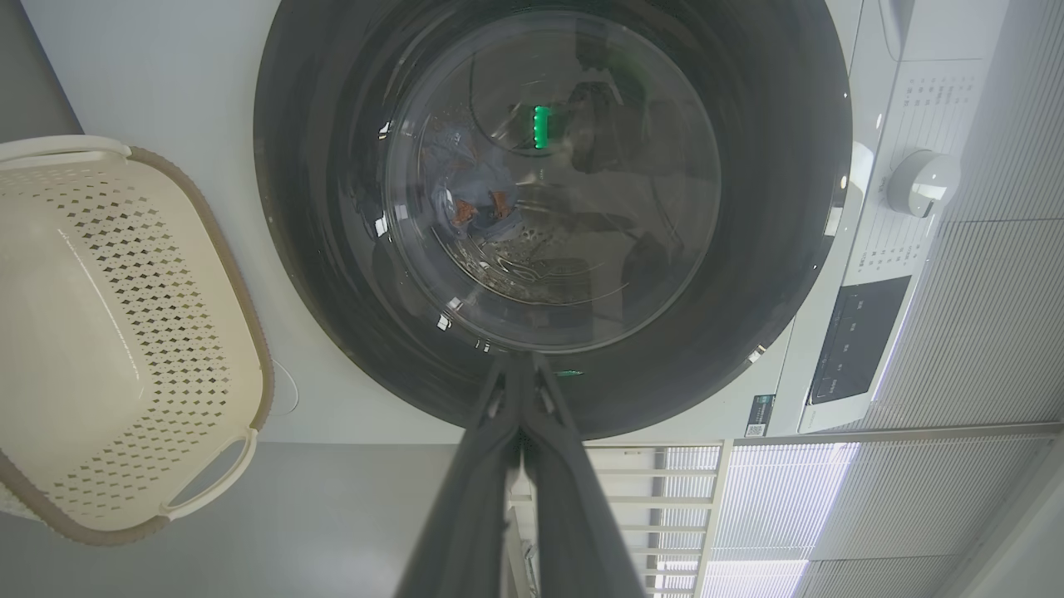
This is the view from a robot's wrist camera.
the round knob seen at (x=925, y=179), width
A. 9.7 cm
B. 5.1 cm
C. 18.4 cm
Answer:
B. 5.1 cm
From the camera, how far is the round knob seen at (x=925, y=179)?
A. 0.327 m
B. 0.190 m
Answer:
A. 0.327 m
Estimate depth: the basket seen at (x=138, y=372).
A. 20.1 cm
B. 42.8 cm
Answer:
B. 42.8 cm
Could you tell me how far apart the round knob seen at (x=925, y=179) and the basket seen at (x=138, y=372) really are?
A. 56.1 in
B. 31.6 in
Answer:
B. 31.6 in
